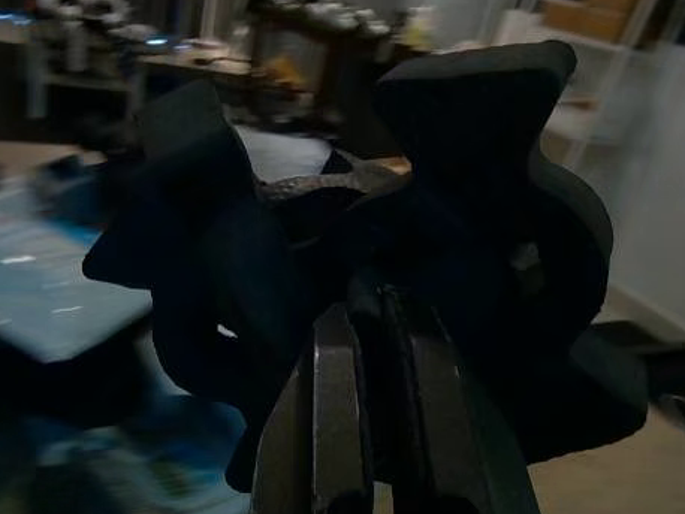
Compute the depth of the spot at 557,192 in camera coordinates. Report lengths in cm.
11.5 cm
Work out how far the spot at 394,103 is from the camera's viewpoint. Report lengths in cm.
11.9 cm
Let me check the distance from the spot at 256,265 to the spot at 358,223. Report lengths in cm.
2.3 cm
